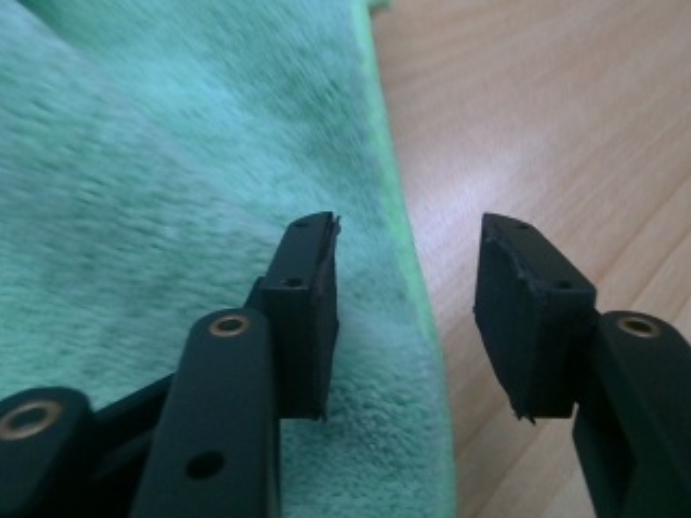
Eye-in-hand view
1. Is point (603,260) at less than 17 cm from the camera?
Yes
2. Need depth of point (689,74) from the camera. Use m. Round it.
The depth is 0.16 m.
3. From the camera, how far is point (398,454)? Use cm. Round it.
Point (398,454) sits about 10 cm away.
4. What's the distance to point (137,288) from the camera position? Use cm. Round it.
Somewhere near 11 cm.
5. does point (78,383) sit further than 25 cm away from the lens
No
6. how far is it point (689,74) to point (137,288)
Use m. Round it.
0.19 m
